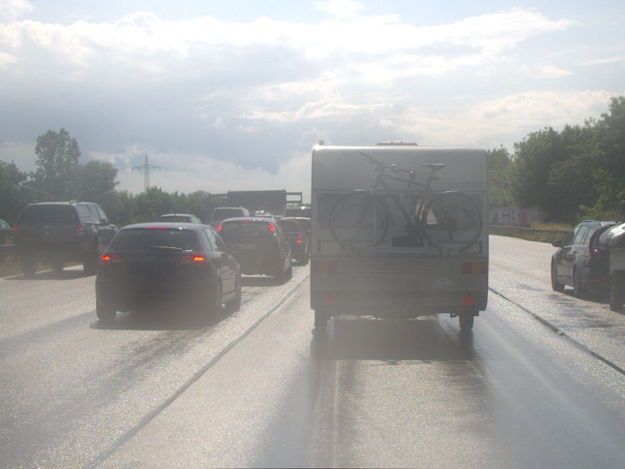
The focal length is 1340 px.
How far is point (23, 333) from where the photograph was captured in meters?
17.0

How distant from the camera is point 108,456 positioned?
8.30 m

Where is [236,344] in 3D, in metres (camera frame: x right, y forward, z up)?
(-0.89, 15.85, -1.29)

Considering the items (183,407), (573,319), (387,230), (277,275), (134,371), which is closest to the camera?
(183,407)

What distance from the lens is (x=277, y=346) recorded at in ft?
51.1

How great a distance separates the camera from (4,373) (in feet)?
42.0

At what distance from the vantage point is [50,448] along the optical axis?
341 inches

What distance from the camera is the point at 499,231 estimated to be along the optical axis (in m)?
15.8

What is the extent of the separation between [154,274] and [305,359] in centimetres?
487

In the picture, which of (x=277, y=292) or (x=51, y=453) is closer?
(x=51, y=453)

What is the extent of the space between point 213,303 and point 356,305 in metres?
2.95

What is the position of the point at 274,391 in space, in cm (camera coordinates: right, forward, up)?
(-34, 1180, -138)

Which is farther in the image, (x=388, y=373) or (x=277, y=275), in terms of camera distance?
(x=277, y=275)

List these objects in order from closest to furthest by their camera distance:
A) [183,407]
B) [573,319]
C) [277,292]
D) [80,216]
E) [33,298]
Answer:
1. [183,407]
2. [573,319]
3. [33,298]
4. [277,292]
5. [80,216]

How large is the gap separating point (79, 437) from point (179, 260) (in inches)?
349

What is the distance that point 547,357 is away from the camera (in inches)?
584

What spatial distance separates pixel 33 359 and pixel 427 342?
4.79m

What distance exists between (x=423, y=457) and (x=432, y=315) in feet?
25.5

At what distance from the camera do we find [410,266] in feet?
51.7

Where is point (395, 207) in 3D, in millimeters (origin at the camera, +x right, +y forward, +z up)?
(982, 15752, 312)

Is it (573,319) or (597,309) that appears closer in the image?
(573,319)

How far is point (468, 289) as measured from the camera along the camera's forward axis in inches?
621

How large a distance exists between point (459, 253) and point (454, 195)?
2.58ft
